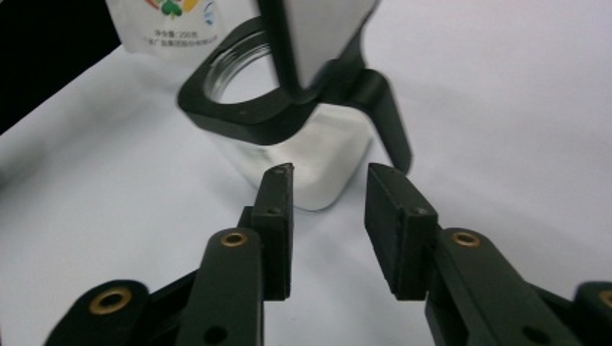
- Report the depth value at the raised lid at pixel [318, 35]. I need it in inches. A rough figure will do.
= 4
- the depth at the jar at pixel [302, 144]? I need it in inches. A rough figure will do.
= 8
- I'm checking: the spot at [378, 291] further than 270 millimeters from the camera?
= Nope.
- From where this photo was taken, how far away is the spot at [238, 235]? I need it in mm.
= 72
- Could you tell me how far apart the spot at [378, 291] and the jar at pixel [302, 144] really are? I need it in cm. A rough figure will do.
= 10
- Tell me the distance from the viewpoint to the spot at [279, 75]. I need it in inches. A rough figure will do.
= 4
